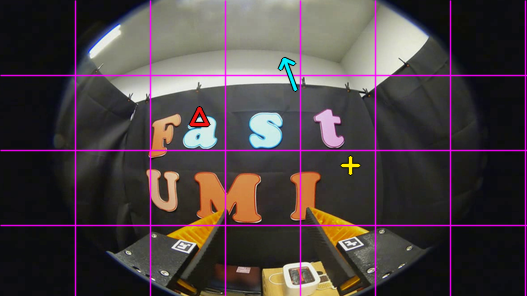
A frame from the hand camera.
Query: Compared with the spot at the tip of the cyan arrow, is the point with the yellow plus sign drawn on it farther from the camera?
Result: nope
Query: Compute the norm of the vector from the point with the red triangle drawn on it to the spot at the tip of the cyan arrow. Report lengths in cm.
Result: Estimated: 151.2 centimetres.
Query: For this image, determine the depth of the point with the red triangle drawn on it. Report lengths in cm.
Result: 80.1 centimetres.
